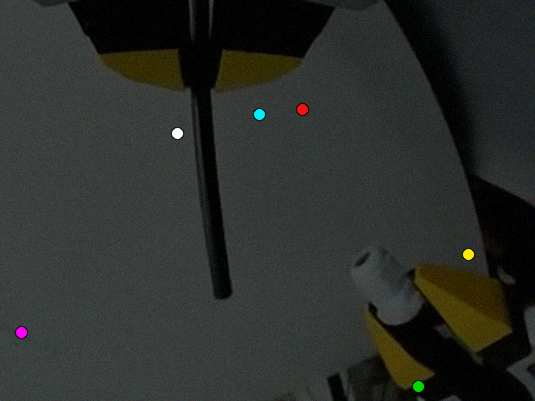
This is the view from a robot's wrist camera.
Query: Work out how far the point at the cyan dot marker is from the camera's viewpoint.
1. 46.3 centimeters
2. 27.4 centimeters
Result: 2. 27.4 centimeters
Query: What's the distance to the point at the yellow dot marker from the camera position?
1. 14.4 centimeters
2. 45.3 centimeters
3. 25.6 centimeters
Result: 2. 45.3 centimeters
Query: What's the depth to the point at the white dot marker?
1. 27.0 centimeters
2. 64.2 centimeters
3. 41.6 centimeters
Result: 1. 27.0 centimeters
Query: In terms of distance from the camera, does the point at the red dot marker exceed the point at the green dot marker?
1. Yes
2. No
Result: 1. Yes
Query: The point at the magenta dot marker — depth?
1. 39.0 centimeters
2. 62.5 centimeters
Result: 1. 39.0 centimeters
